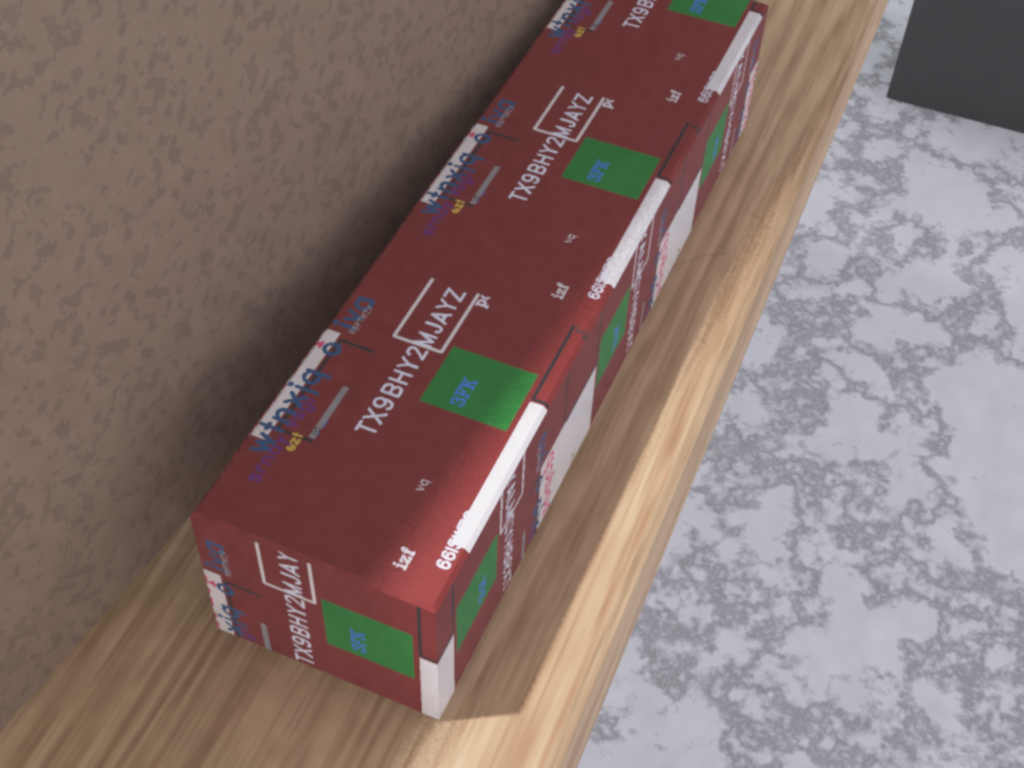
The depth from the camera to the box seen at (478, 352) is 0.246 m.
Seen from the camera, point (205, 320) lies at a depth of 0.242 m.
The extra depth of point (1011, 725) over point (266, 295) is 0.839 m.
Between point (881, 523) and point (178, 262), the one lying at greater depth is point (881, 523).
